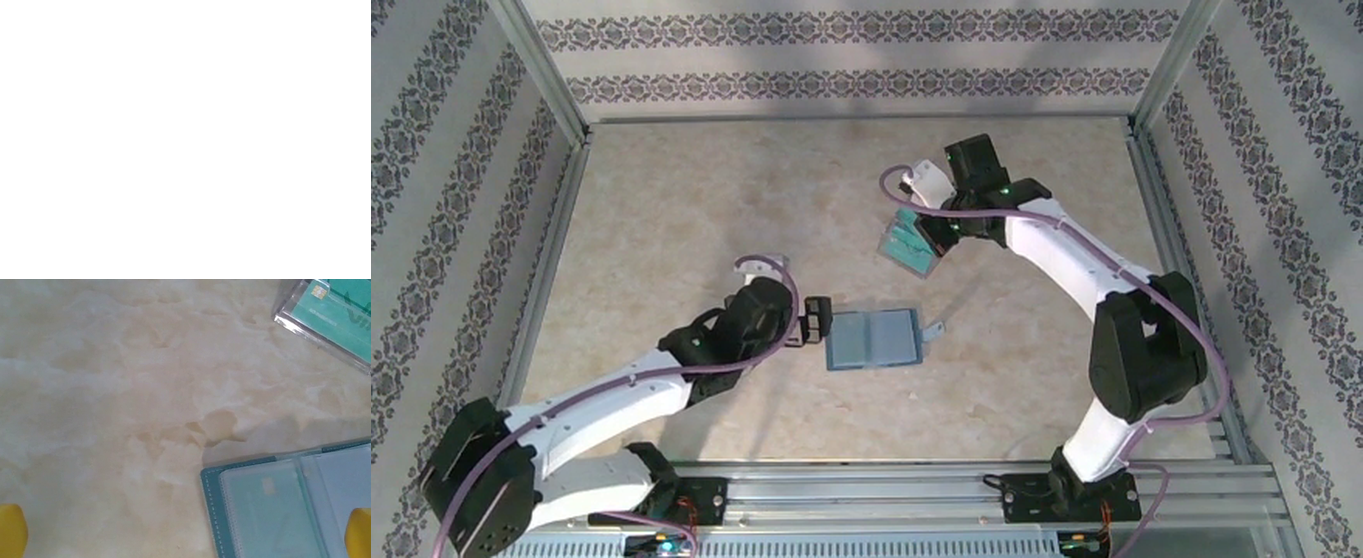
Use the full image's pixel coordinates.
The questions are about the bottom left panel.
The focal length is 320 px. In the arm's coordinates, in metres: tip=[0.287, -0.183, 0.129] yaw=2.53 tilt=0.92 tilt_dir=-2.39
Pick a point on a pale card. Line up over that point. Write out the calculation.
Pale card: at (271, 521)
Going straight down, the gripper lands at: (135, 540)
Offset right in the picture: about 0.087 m
Offset up in the picture: about 0.012 m
Picture right, in the arm's axes = (cos(yaw), sin(yaw)) = (cos(2.53), sin(2.53)) = (-0.819, 0.574)
Picture up, in the arm's axes = (-sin(yaw), cos(yaw)) = (-0.574, -0.819)
Move = offset right * picture right + offset up * picture up = 0.087 * (-0.819, 0.574) + 0.012 * (-0.574, -0.819) = (-0.078, 0.040) m
Target = tip + move = (0.287, -0.183) + (-0.078, 0.040) = (0.209, -0.143) m
Distance to move = sqrt((-0.078)^2 + 0.040^2) = 0.088 m
Lined up before moving (within 0.02 m)? 0.088 >= 0.02, so no
